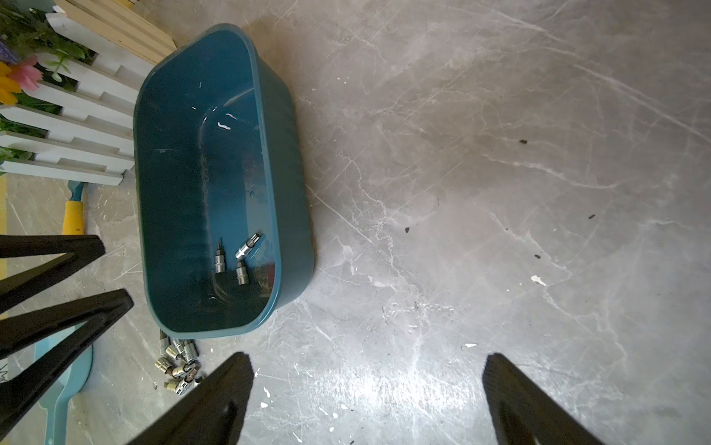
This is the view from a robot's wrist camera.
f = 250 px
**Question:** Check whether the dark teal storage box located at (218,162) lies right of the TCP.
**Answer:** no

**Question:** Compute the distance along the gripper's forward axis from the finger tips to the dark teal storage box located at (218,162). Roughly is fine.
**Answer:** 23 cm

